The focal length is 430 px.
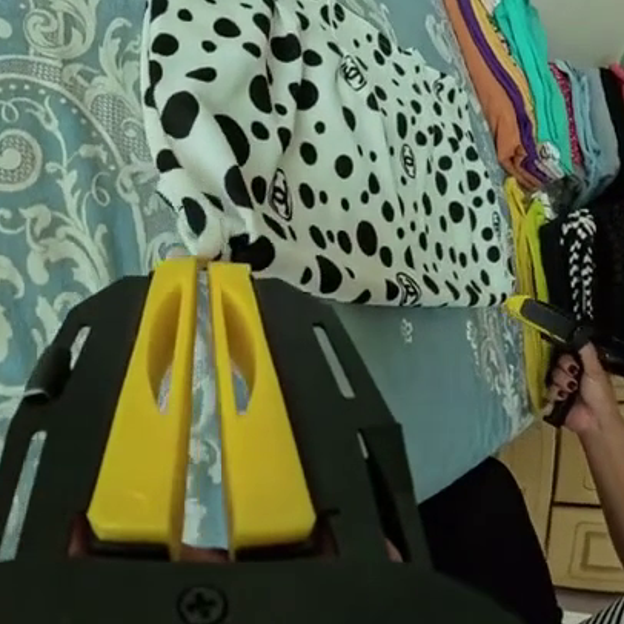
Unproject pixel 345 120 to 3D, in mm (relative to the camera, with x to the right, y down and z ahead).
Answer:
(42, -202, 441)

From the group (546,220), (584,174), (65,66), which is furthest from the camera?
(584,174)

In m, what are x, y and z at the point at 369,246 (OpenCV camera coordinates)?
(0.062, -0.068, 0.461)

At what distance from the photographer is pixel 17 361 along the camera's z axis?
0.212 m

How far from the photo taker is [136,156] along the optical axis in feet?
0.943

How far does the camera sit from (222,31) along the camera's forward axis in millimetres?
321

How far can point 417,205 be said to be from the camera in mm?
583

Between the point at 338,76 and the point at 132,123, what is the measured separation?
0.840ft

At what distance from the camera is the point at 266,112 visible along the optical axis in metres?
0.344

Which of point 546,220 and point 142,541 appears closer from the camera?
point 142,541

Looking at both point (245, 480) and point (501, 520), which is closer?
point (245, 480)

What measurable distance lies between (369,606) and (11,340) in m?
0.241

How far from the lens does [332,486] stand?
7.3cm

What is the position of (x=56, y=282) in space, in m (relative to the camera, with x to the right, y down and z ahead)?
(-0.156, -0.017, 0.234)

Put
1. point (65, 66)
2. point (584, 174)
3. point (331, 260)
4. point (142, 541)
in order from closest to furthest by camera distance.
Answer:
point (142, 541), point (65, 66), point (331, 260), point (584, 174)

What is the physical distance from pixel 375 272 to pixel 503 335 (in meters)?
0.473

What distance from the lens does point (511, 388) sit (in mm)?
818

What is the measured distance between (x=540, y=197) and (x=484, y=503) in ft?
2.148

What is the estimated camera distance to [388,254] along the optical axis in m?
0.488

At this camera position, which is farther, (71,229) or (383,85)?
(383,85)

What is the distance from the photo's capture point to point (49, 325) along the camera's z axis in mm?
229

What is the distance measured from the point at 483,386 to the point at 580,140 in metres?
1.084

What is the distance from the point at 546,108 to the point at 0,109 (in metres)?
1.041
